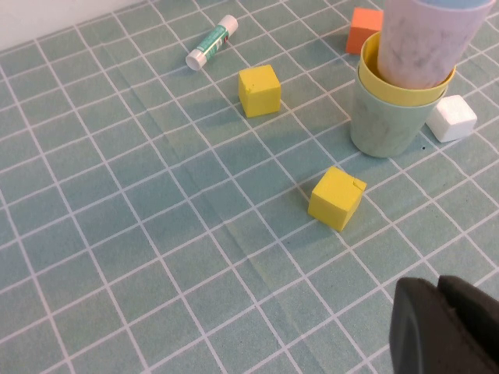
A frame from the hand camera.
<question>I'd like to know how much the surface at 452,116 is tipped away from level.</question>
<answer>2°</answer>
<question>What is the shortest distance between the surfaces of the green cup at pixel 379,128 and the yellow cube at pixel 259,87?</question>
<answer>7.1 cm</answer>
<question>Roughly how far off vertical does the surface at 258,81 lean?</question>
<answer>88°</answer>
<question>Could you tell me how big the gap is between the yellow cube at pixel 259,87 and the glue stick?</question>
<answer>6.0 cm</answer>
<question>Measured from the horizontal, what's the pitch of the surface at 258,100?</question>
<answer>89°</answer>
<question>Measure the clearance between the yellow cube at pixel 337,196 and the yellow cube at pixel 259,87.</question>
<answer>10.3 cm</answer>
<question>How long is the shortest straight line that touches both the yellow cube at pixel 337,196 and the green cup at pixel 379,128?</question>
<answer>4.4 cm</answer>
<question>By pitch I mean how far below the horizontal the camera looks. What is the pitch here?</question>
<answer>56°</answer>
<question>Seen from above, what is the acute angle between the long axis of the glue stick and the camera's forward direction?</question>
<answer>33°</answer>
